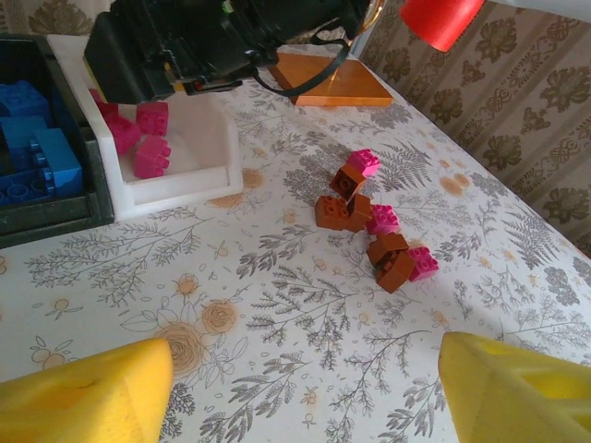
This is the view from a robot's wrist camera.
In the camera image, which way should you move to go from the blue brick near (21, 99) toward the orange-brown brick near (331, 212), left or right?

right

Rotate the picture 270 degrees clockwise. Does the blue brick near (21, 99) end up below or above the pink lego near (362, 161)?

below

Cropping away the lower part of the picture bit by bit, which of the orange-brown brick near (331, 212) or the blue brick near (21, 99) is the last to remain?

the blue brick

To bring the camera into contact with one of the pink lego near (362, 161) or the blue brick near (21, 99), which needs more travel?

the pink lego

